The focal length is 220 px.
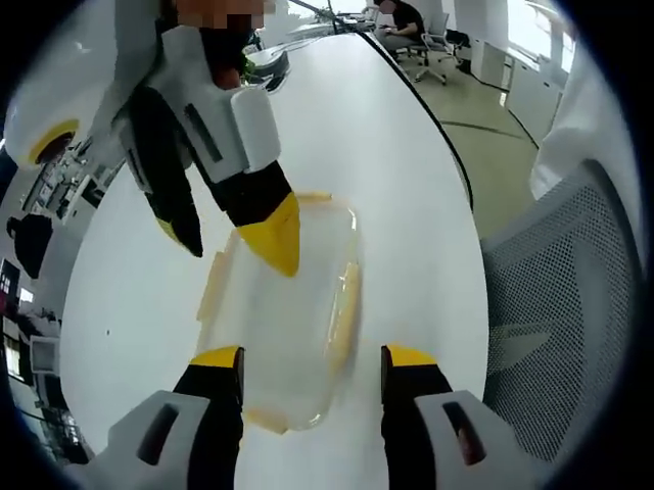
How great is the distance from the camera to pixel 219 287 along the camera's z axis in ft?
0.791

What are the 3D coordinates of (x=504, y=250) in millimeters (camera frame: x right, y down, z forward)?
(193, 4, 170)

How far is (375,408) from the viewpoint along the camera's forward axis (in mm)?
151

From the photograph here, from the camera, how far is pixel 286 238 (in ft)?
0.302

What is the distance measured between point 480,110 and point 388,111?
7.465ft

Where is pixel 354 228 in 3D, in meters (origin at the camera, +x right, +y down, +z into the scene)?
(0.034, -0.021, 0.239)

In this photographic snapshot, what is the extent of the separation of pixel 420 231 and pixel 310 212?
0.430 ft

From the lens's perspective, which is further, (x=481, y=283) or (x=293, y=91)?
(x=293, y=91)

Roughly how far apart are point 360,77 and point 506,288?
1.882 feet

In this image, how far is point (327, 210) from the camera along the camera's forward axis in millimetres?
257

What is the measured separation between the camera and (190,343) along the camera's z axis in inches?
8.45

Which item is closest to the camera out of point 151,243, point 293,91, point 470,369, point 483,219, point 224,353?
point 224,353

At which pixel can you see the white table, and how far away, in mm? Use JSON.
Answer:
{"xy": [400, 183], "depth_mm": 254}

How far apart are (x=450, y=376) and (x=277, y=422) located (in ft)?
0.564

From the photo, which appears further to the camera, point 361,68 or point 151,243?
point 361,68

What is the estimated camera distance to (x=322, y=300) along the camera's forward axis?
20.9 cm

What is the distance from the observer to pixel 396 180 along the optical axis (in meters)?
0.257

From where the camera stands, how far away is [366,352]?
178 mm
